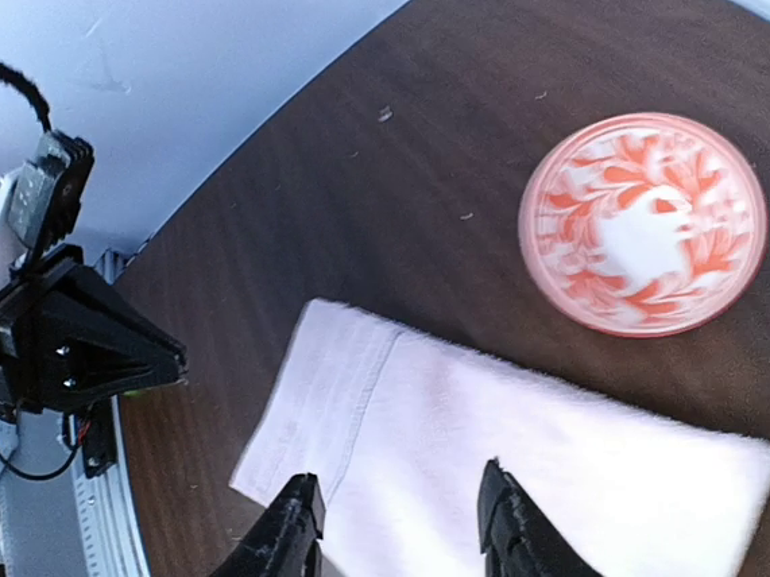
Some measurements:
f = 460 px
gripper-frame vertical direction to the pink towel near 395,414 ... Down
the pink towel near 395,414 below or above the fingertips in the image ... Above
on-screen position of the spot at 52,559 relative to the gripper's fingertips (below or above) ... Below
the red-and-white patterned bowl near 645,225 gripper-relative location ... Right by 13.3 cm, up by 1.1 cm and forward by 14.6 cm
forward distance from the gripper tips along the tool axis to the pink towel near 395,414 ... 13.7 cm
